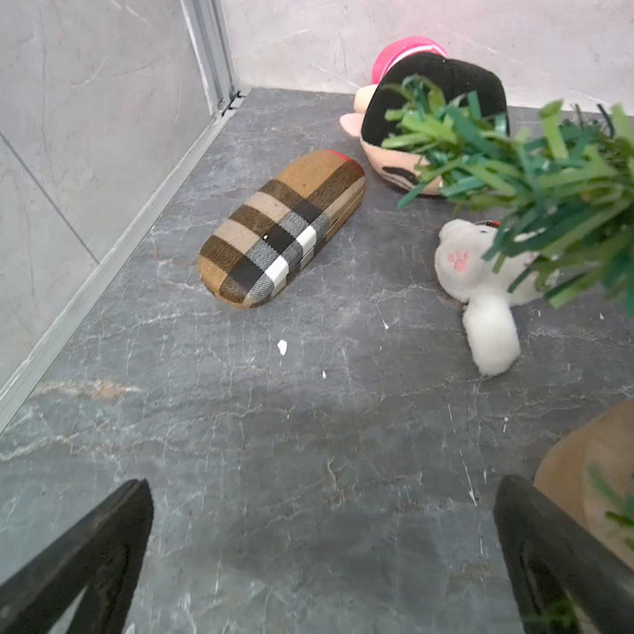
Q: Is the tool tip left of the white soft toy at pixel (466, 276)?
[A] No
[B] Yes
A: B
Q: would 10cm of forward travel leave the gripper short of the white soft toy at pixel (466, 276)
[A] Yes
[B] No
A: A
